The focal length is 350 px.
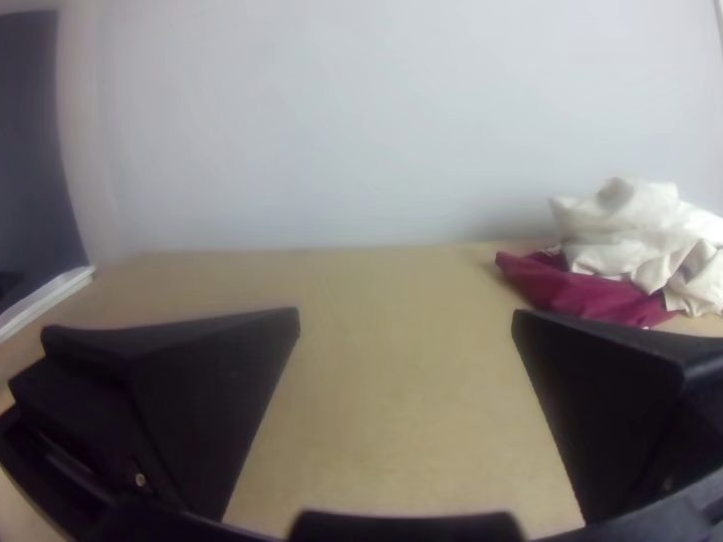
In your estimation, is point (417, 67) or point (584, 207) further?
point (417, 67)

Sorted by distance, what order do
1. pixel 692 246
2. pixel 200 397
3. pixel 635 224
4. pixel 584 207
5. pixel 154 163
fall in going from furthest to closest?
pixel 154 163 > pixel 584 207 > pixel 635 224 > pixel 692 246 > pixel 200 397

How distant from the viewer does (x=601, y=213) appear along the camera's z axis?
1.067ft

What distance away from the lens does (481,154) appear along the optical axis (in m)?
0.583

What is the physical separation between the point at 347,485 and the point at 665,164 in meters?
0.733

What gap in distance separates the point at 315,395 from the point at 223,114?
0.711 metres

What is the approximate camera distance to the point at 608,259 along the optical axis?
0.989ft

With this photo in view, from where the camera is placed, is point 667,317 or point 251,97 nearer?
point 667,317

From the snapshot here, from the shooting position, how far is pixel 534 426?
0.692 feet

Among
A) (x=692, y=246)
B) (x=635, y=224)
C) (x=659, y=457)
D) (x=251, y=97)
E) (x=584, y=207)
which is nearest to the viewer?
(x=659, y=457)

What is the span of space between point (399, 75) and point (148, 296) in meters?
0.633

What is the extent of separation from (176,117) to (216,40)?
24.4 cm

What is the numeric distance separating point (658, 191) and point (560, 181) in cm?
29.2

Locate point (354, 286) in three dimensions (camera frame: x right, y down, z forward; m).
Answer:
(-0.009, 0.022, 0.483)

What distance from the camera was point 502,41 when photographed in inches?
18.68

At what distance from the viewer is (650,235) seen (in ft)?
0.873

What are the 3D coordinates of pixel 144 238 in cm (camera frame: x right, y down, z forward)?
(-77.1, -8.8, 103.8)

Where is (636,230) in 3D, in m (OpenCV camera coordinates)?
(0.291, -0.035, 0.281)

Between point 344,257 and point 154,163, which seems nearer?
point 344,257

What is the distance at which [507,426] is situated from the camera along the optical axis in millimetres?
220

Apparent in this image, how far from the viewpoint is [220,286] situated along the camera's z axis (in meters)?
0.561

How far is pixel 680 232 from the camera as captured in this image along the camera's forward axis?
235 mm

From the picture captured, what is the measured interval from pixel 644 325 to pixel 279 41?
0.796m
